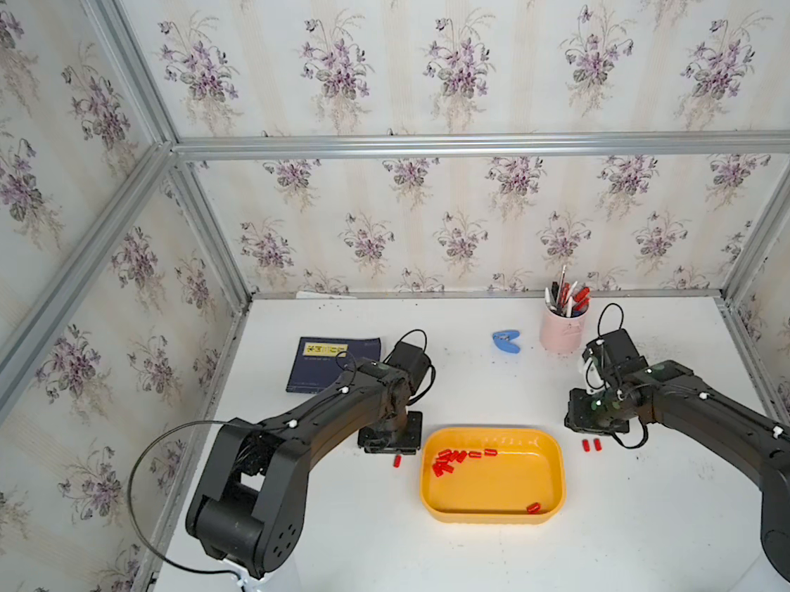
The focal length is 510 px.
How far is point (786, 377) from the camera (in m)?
1.10
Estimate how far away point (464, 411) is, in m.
1.08
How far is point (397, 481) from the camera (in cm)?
93.5
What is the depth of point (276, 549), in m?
0.48
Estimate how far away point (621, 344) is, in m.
0.74
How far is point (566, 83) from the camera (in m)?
0.92
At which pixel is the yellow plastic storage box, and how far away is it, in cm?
(470, 477), 93.2 cm
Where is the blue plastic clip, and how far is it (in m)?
(504, 339), 1.124 m
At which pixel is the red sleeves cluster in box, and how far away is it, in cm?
(442, 465), 94.5 cm
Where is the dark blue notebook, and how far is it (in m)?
(320, 363), 1.078 m
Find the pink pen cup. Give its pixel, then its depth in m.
(558, 335), 1.068 m
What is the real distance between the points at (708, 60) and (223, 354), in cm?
113.6
